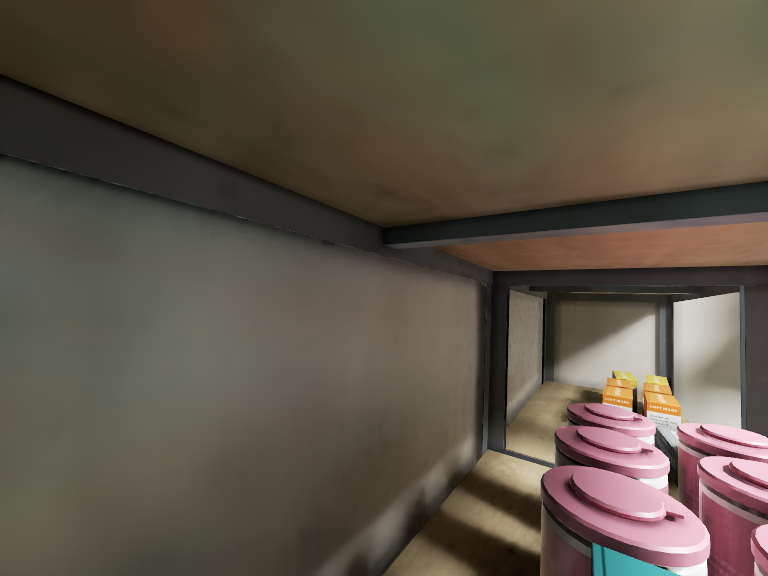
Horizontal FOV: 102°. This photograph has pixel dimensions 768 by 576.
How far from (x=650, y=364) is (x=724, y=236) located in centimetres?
125.1

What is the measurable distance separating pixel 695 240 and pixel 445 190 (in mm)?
338

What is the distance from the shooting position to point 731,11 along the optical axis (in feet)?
0.30

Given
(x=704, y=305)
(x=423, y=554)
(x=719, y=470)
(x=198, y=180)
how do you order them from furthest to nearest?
(x=704, y=305) → (x=423, y=554) → (x=719, y=470) → (x=198, y=180)

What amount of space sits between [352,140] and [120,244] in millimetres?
150

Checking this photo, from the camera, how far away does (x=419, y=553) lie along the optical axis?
1.350ft

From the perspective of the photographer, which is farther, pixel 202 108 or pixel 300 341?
pixel 300 341

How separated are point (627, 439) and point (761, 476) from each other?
94 mm

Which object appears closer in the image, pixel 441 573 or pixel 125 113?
pixel 125 113

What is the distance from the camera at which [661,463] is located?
305 mm

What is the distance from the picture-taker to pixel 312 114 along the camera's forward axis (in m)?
0.15

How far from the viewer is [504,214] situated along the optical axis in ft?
0.96

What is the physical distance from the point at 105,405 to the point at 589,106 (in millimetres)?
294

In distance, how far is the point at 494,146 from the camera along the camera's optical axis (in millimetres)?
175

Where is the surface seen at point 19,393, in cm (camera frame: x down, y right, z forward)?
(5.2, -17.9, 15.4)

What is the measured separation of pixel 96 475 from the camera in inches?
6.99

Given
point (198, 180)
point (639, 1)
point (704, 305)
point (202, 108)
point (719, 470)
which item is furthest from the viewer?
point (704, 305)

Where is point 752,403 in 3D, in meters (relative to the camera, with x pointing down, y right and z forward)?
(0.186, 0.592, 0.503)

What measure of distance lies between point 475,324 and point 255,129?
0.63m

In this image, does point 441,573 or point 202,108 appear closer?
point 202,108

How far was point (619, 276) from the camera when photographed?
0.61 meters

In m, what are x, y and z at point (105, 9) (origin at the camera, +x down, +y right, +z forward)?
(-0.090, -0.090, 0.101)

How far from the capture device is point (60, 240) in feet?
0.54
